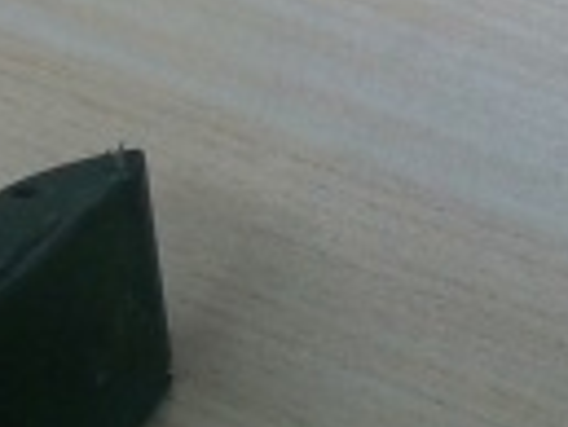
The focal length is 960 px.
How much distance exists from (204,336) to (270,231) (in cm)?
1.3

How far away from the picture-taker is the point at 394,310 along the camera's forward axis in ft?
0.339

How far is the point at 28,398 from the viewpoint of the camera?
0.237 ft

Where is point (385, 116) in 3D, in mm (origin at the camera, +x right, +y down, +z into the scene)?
(12, -11, 112)

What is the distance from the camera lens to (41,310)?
73mm

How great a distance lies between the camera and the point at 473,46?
113 mm

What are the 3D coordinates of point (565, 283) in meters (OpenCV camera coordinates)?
(0.030, 0.008, 0.100)

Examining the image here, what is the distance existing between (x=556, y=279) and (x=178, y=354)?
0.040 metres

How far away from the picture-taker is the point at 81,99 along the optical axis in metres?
0.123

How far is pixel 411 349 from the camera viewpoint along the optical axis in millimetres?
101

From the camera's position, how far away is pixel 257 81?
118 mm

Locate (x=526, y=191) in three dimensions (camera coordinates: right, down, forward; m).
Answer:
(0.027, -0.002, 0.104)

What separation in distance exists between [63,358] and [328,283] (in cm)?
3.6

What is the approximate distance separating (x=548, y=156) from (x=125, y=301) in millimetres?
48

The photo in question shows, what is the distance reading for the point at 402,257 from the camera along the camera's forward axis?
4.14 inches

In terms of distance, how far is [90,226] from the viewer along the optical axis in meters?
0.078
